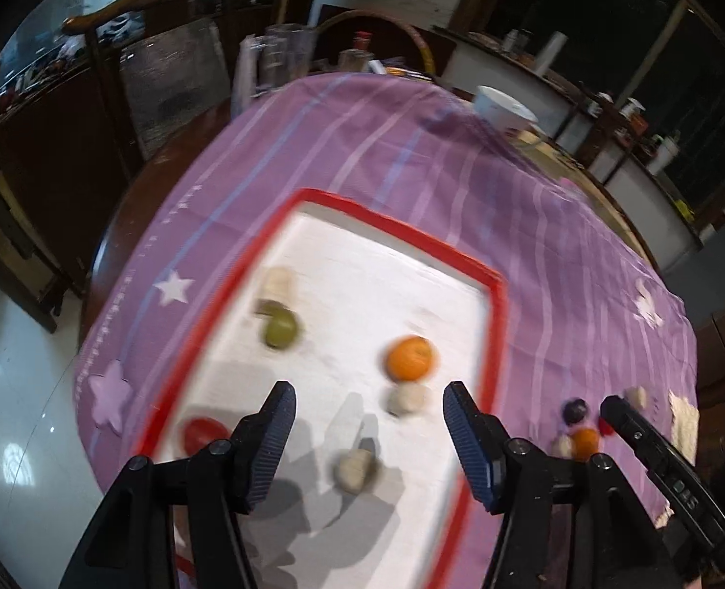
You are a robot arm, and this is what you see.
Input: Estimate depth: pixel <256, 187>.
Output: Looks like 10.6 inches.
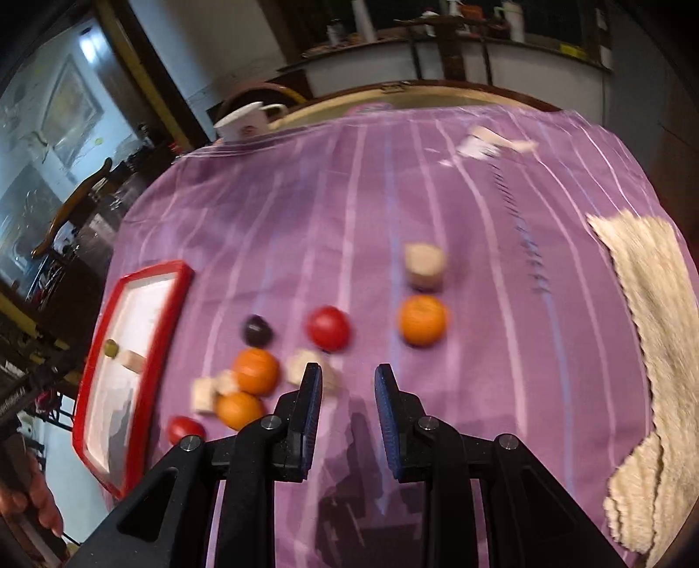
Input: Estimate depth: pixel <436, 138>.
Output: Looks like 12.7 inches.
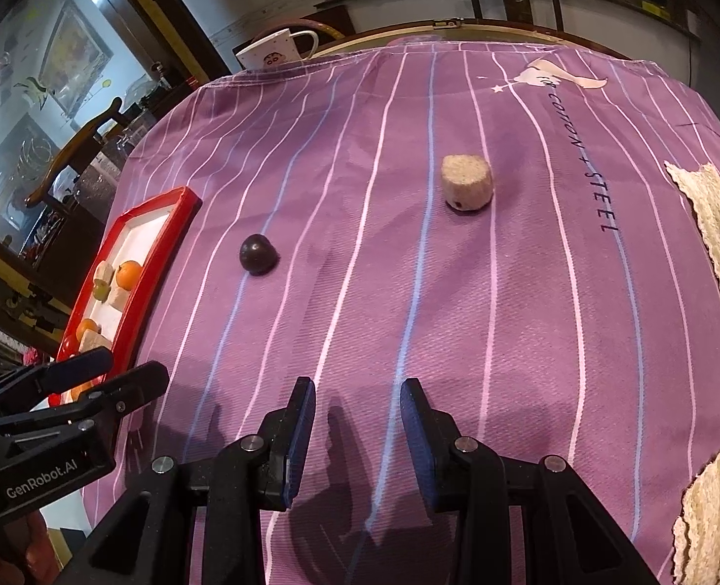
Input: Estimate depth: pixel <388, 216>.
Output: Looks like 7.6 inches.
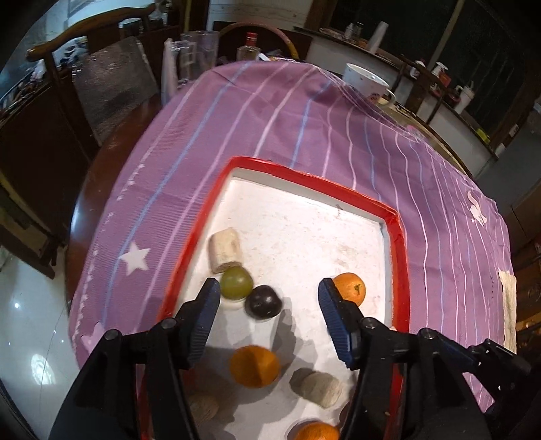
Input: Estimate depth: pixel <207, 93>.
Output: Looks like 9.2 inches.
